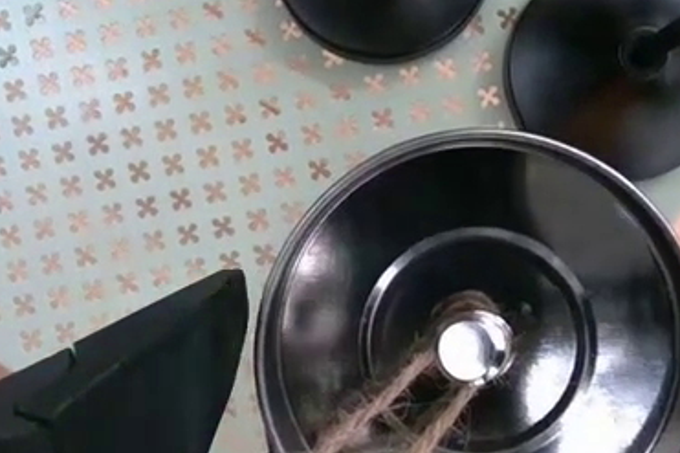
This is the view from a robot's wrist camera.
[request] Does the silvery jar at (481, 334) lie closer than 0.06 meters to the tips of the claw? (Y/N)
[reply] Y.
